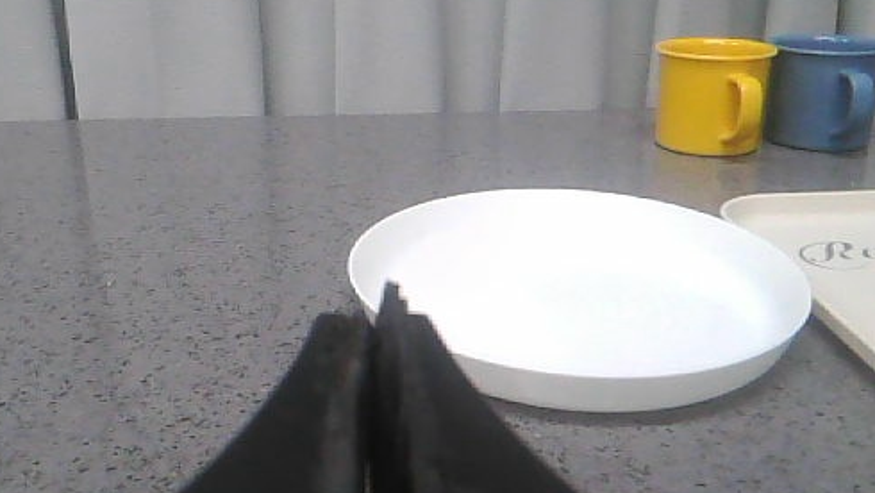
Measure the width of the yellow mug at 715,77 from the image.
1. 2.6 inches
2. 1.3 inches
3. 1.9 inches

1

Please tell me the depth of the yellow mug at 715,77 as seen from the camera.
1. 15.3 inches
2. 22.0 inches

2

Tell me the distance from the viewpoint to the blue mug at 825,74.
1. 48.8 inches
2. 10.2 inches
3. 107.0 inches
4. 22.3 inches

4

